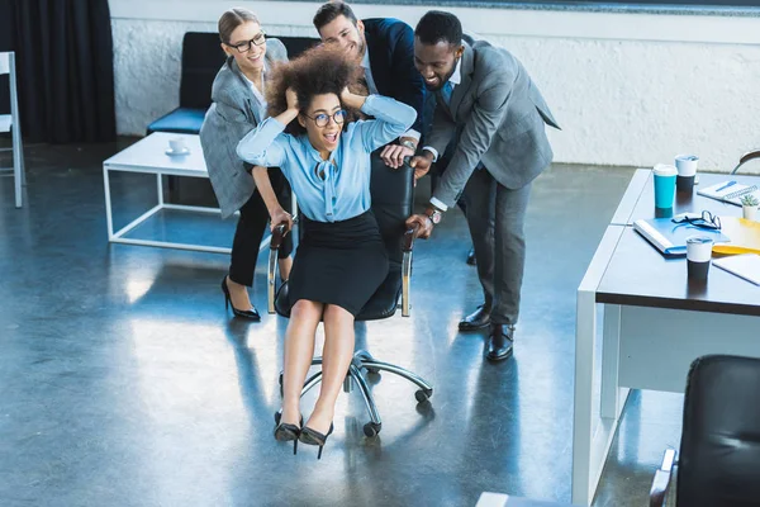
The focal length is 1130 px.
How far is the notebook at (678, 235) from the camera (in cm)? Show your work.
Edge pixels: (638, 219), (725, 242)
Actual size ≈ 27.2 cm
Apparent size = √((725 − 638)² + (242 − 219)²) = 90 px
Distance = focal length × actual size / apparent size = 1130 × 27.2 / 90 = 341.5 cm
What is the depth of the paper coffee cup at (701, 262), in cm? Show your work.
Edge pixels: (700, 236), (699, 282)
Actual size ≈ 12.3 cm
Apparent size = √((700 − 699)² + (282 − 236)²) = 46 px
Distance = focal length × actual size / apparent size = 1130 × 12.3 / 46 = 302.2 cm
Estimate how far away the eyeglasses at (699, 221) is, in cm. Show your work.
Edge pixels: (671, 218), (721, 226)
Actual size ≈ 15.8 cm
Apparent size = √((721 − 671)² + (226 − 218)²) = 51 px
Distance = focal length × actual size / apparent size = 1130 × 15.8 / 51 = 350.1 cm
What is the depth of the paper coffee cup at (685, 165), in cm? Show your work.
Edge pixels: (675, 164), (698, 164)
Actual size ≈ 7.7 cm
Apparent size = 698 − 675 = 23 px
Distance = focal length × actual size / apparent size = 1130 × 7.7 / 23 = 378.3 cm
